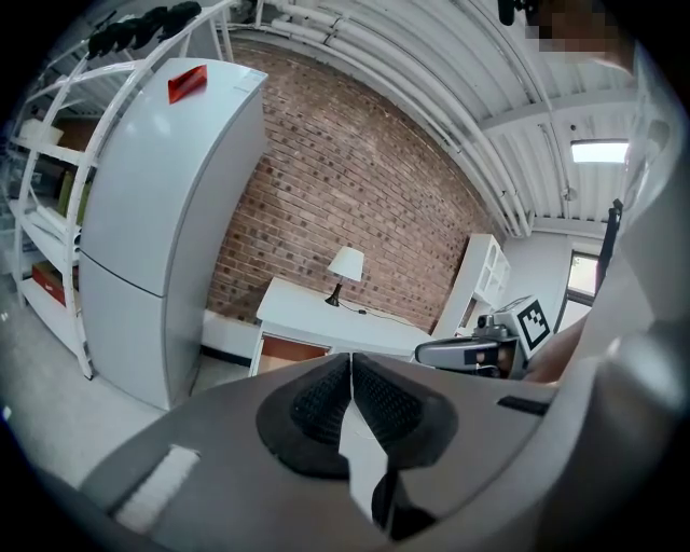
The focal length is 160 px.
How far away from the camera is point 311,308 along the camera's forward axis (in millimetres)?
796

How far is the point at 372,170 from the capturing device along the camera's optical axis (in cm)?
114.6

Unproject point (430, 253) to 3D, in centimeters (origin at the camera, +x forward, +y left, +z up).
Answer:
(153.1, -83.0, 20.3)

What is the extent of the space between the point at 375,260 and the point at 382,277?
0.167 metres

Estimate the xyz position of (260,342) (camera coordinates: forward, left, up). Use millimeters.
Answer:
(575, 350, -273)

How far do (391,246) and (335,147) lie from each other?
89.6 cm

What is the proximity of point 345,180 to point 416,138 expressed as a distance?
0.926 metres

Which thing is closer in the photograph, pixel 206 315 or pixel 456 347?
pixel 456 347

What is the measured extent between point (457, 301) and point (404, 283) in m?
0.714

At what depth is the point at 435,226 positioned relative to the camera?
1489 millimetres

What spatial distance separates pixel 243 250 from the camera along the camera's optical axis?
0.948 m

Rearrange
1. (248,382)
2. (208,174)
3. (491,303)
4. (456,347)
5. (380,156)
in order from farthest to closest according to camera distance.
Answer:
(491,303) > (380,156) > (208,174) > (456,347) > (248,382)

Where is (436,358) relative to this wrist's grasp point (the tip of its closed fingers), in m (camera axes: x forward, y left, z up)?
(0.073, -0.106, -0.057)

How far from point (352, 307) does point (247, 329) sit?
0.779m

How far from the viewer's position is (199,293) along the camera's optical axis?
2.368 feet

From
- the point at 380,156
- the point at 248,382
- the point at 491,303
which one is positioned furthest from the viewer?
the point at 491,303

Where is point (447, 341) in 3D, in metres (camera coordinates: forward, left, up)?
(0.202, -0.142, -0.096)

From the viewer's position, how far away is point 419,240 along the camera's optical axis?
144.6 cm

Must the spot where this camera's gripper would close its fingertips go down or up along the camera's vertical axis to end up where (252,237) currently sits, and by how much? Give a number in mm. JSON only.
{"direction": "up", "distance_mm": 289}

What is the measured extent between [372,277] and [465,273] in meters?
1.145

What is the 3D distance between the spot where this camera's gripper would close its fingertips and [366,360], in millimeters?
12

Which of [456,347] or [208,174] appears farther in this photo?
[208,174]

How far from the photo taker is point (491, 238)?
1.422m

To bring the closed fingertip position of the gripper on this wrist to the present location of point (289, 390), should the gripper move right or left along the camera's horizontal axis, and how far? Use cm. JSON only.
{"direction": "left", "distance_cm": 3.4}

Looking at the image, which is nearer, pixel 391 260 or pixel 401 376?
pixel 401 376

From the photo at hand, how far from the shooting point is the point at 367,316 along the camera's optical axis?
1083 mm

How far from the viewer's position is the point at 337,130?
0.985 m
